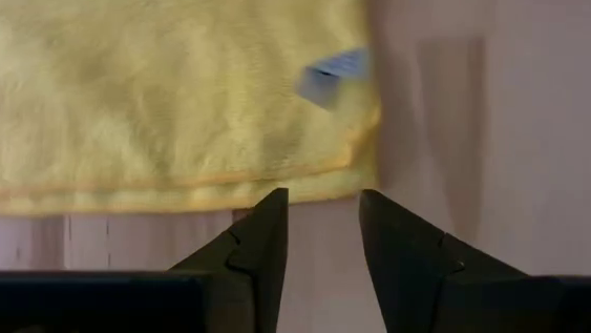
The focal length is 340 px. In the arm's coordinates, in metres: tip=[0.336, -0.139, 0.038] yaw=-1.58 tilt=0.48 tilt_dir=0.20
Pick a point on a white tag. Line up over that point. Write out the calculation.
White tag: pixel (331, 74)
Spot straight below the gripper: (333, 201)
Offset right in the picture ≈ -0.001 m
Offset up in the picture ≈ 0.057 m
Picture right, in the arm's axes = (cos(yaw), sin(yaw)) = (cos(-1.58), sin(-1.58)) = (-0.009, -1.000)
Picture up, in the arm's axes = (-sin(yaw), cos(yaw)) = (1.000, -0.009)
Move = offset right * picture right + offset up * picture up = -0.001 * (-0.009, -1.000) + 0.057 * (1.000, -0.009) = (0.057, 0.000) m
Target = tip + move = (0.336, -0.139) + (0.057, 0.000) = (0.393, -0.139) m
Length of the move = sqrt(0.057^2 + 0.000^2) = 0.057 m
Already lined up (within 0.02 m)? 0.057 >= 0.02, so no
